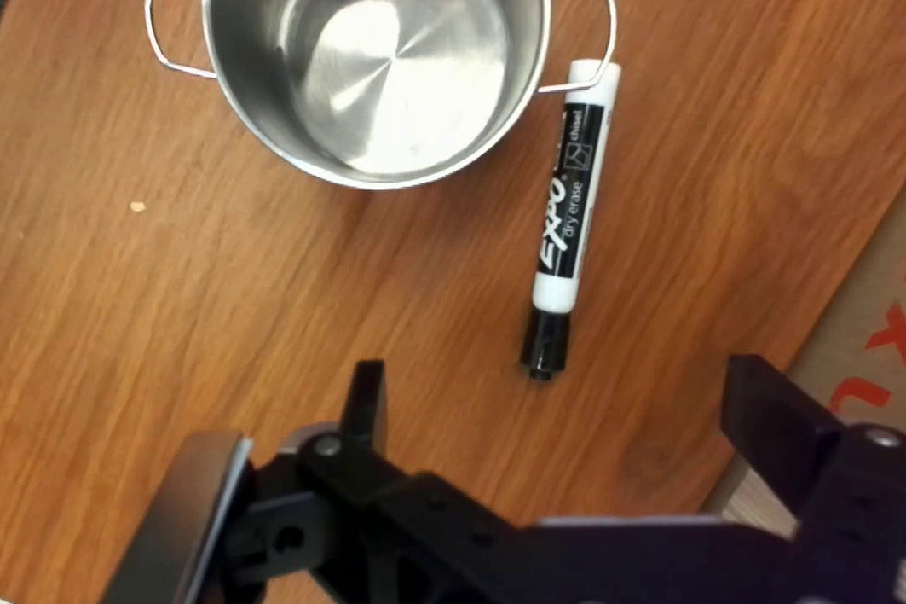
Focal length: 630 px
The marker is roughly 17 millimeters across.
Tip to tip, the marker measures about 120 millimeters.
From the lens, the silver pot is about 235 millimeters away.
